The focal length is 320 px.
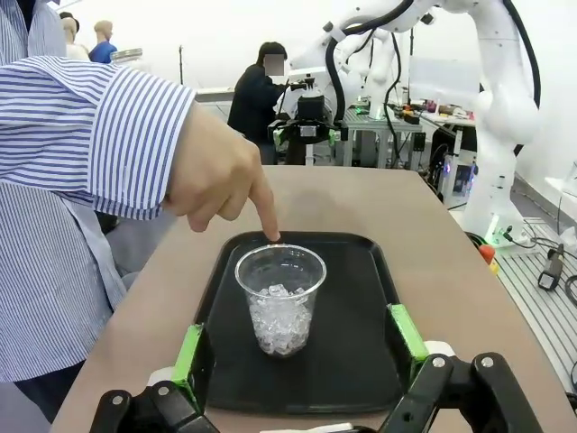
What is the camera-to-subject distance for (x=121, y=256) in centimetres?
203.1

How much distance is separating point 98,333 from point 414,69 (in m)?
2.791

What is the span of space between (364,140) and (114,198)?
289.2cm

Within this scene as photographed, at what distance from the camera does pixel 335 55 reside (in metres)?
0.692

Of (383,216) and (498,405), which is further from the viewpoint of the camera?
(383,216)

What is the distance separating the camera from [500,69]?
580 millimetres

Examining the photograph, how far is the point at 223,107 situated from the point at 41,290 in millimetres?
3981

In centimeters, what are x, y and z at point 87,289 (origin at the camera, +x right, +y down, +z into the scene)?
(-31.7, 8.4, 42.1)

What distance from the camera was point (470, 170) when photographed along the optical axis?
8.988 ft

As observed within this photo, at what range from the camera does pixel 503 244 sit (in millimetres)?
751

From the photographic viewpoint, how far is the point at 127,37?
10.792 ft

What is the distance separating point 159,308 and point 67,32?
2201 millimetres

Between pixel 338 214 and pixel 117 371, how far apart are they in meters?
0.508

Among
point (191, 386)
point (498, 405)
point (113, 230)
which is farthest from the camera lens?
point (113, 230)

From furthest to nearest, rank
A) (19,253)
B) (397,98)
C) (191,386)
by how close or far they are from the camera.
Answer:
1. (397,98)
2. (19,253)
3. (191,386)

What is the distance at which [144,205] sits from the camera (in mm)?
199

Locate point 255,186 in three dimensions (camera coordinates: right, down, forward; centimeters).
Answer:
(-3.4, -4.1, 27.4)

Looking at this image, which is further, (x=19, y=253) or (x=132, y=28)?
(x=132, y=28)

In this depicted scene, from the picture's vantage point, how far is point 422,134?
2.430m

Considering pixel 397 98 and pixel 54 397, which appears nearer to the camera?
pixel 54 397

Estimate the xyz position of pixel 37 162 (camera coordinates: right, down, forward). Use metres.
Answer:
(-0.179, -0.049, 0.171)

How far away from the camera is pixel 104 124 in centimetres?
17.4

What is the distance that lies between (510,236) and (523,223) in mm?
115
